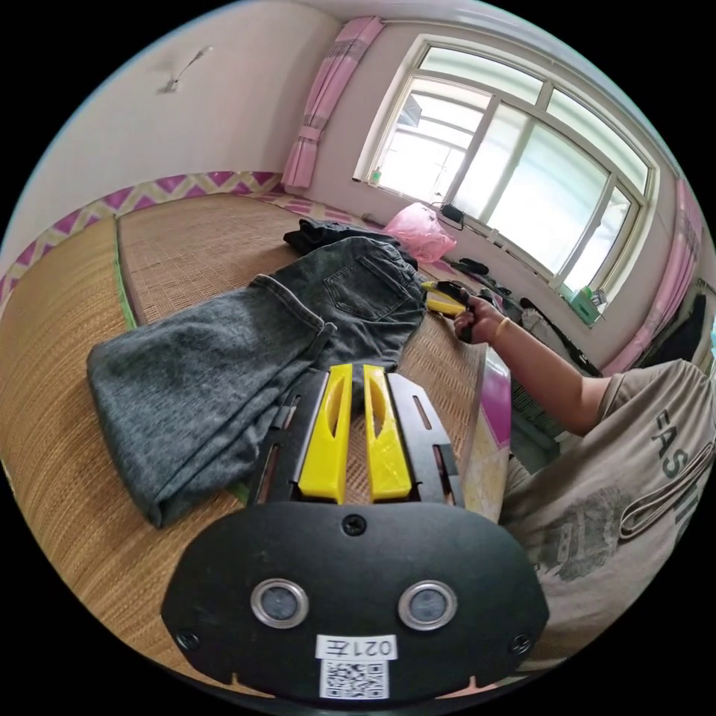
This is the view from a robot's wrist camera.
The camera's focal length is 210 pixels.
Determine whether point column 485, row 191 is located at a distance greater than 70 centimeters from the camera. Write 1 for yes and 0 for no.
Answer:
1
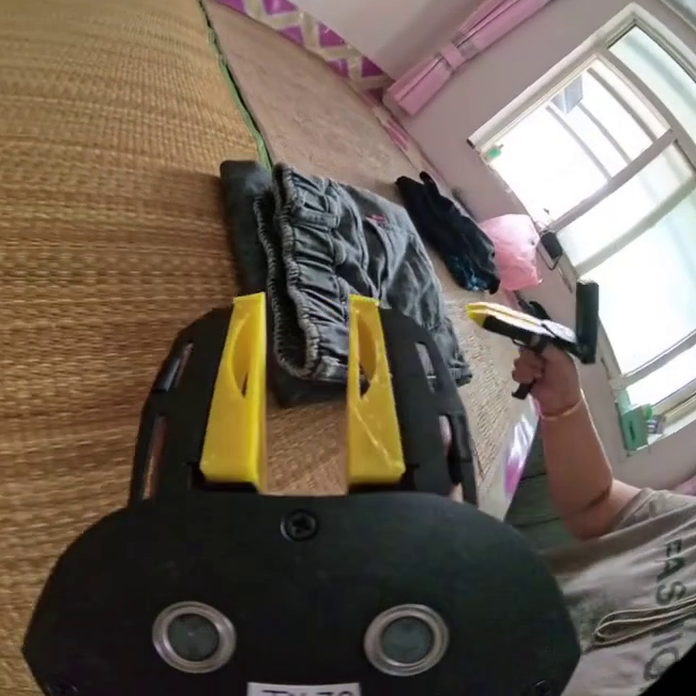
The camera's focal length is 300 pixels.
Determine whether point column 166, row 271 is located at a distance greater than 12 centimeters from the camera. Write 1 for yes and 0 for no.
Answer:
1
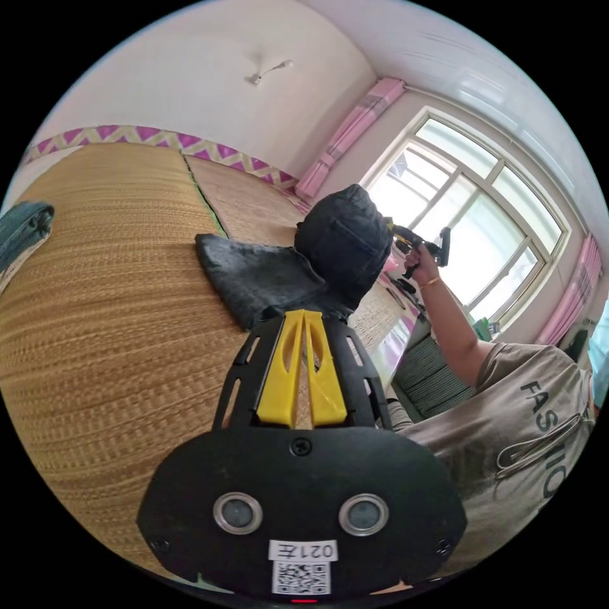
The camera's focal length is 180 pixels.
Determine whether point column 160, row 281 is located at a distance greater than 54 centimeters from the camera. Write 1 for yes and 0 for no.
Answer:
0
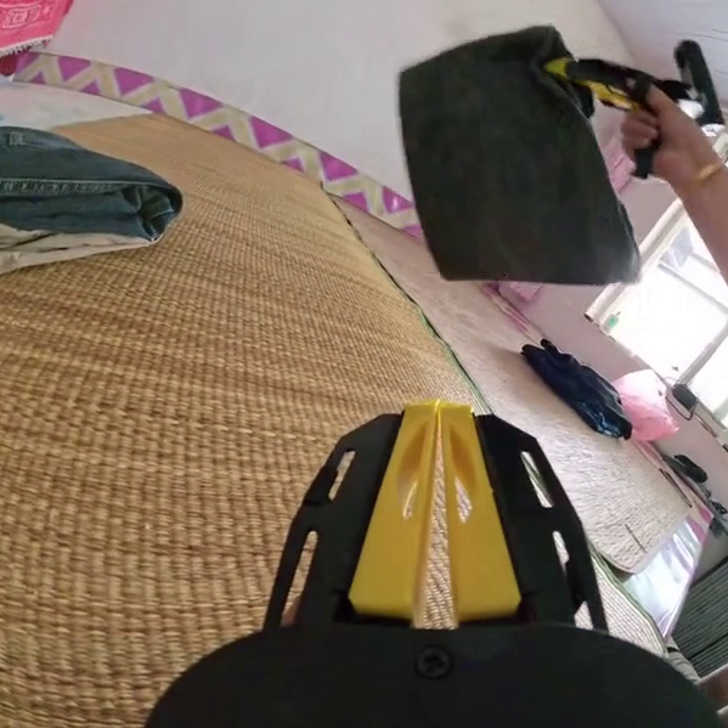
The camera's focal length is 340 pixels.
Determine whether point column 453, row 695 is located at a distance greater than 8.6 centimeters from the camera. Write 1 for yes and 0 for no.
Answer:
0
